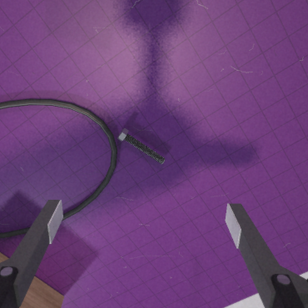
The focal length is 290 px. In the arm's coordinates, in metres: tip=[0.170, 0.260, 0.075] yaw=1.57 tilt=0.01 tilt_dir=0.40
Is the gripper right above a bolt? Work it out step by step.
Bolt: pixel (139, 145)
Spot straight below the gripper: (144, 158)
Offset right in the picture ~ -0.003 m
Offset up in the picture ~ 0.014 m
Picture right, in the arm's axes = (cos(yaw), sin(yaw)) = (cos(1.57), sin(1.57)) = (0.001, 1.000)
Picture up, in the arm's axes = (-sin(yaw), cos(yaw)) = (-1.000, 0.001)
Move = offset right * picture right + offset up * picture up = -0.003 * (0.001, 1.000) + 0.014 * (-1.000, 0.001) = (-0.014, -0.003) m
Target = tip + move = (0.170, 0.260) + (-0.014, -0.003) = (0.156, 0.257) m
Distance to move = sqrt((-0.014)**2 + (-0.003)**2) = 0.014 m
Lined up (within 0.02 m)? 0.014 < 0.02, so yes
